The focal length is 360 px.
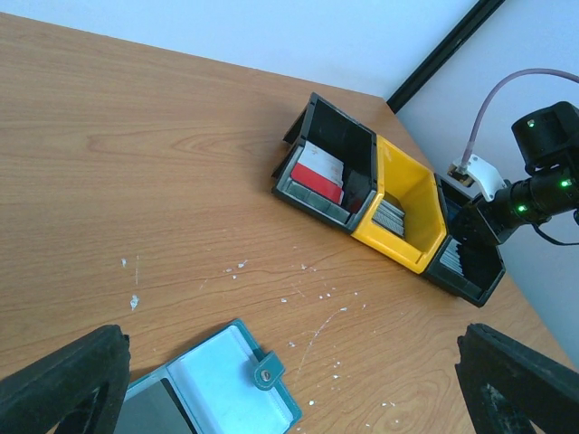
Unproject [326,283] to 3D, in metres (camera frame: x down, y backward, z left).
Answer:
(0.079, -0.426, -0.047)

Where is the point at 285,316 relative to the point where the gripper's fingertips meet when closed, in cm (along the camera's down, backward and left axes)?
(6.7, -27.5, 0.3)

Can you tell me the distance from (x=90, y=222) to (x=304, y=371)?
9.64 inches

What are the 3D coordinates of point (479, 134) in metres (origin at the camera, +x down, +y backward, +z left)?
(-0.181, -0.756, -0.416)

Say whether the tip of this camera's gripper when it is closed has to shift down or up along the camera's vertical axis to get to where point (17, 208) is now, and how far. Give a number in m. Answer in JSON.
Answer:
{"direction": "up", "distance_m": 0.043}

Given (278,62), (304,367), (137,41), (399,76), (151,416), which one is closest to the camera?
(151,416)

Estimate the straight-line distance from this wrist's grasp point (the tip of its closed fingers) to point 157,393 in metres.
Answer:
0.210

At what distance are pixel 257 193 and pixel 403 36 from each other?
521 millimetres

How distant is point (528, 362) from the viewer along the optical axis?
0.226 feet

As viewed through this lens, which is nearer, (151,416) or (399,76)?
(151,416)

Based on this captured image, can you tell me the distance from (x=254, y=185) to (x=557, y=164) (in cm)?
37.4

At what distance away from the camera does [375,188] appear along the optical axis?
0.450 metres

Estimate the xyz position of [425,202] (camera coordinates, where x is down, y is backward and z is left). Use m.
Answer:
(-0.025, -0.552, -0.217)

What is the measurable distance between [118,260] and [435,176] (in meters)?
0.483

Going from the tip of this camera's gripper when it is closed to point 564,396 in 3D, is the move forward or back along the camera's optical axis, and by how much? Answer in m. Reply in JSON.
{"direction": "back", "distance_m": 0.036}

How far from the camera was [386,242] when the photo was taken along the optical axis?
1.541ft

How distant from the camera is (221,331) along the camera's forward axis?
0.317 metres

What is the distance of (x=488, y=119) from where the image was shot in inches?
29.24

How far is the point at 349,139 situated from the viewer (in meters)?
0.559

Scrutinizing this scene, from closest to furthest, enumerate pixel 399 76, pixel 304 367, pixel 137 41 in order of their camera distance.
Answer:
pixel 304 367 < pixel 137 41 < pixel 399 76

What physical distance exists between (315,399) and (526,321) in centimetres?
49.4

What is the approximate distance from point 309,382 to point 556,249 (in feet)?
1.942

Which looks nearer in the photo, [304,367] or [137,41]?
[304,367]

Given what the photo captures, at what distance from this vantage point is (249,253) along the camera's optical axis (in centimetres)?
39.1

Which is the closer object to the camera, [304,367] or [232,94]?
[304,367]

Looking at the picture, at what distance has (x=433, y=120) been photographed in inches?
32.74

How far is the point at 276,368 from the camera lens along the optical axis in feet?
1.012
